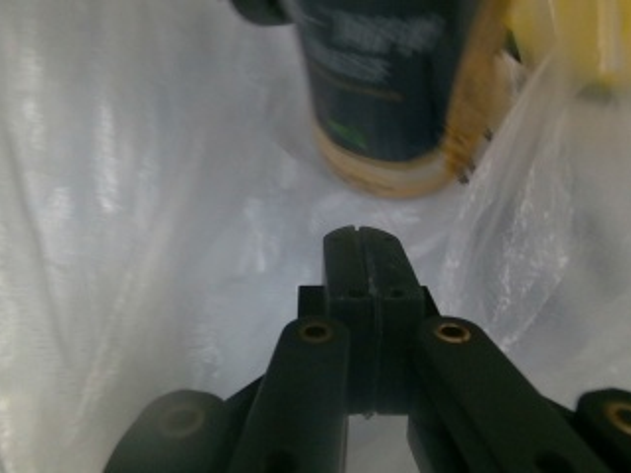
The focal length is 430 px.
Taking the bottle at <385, 89> as the reference, point <543, 69> is farther away by 6 cm.
The depth at the bag at <146, 198> is 17 cm.
From the viewpoint, point <239, 125> is farther than point <444, 379> by approximately 11 cm.
Of point <424, 223> and point <245, 56>, the lower depth value goes to point <424, 223>.
